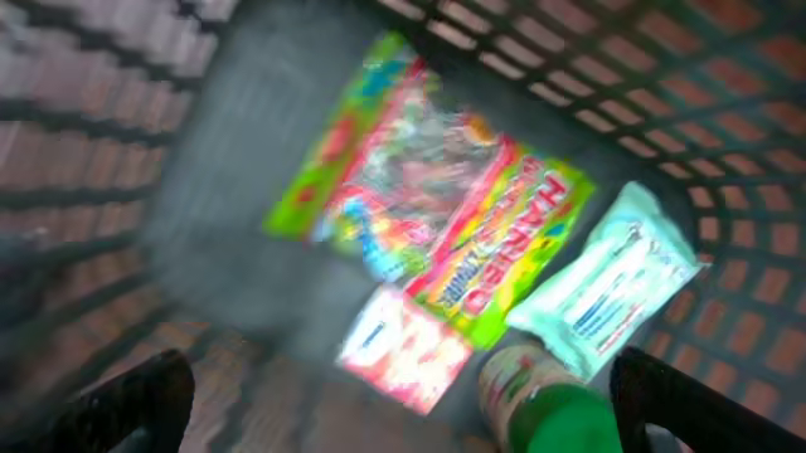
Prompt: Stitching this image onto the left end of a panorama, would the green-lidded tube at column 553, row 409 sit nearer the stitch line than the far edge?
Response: yes

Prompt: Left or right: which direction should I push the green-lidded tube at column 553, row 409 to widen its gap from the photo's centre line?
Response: right

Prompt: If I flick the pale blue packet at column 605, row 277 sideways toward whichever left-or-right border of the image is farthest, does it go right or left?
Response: left

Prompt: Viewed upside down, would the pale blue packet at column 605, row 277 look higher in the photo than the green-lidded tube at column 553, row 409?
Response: no

